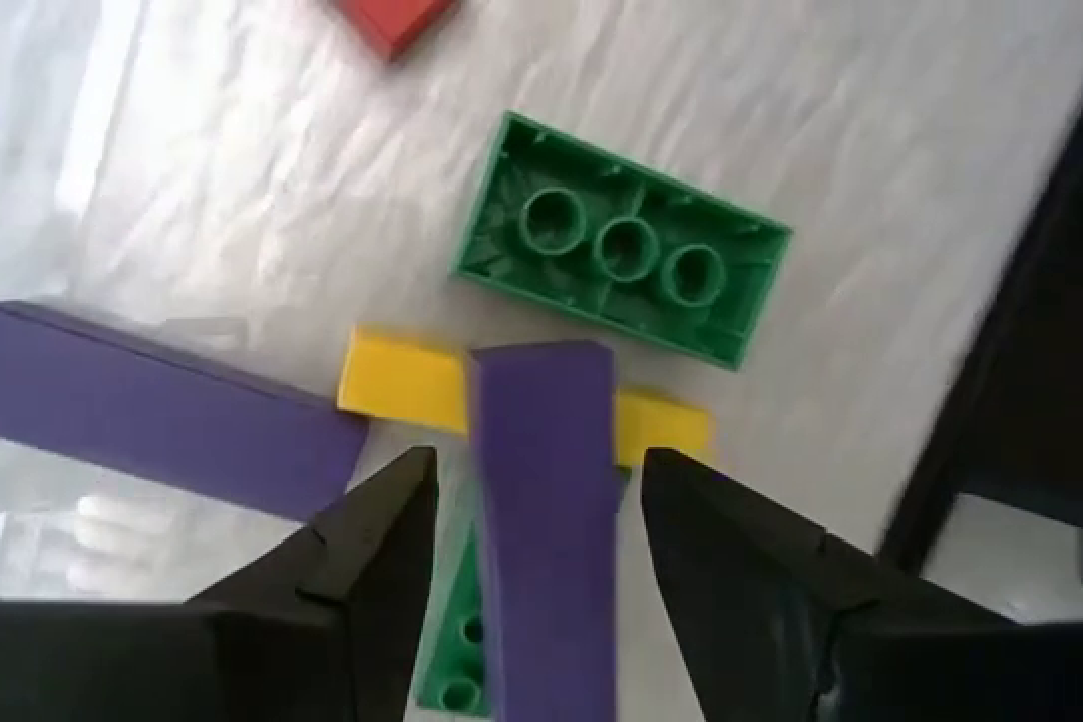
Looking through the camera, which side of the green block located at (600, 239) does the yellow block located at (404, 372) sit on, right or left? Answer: Left
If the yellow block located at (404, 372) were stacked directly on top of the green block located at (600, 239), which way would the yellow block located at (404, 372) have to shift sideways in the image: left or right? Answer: Right
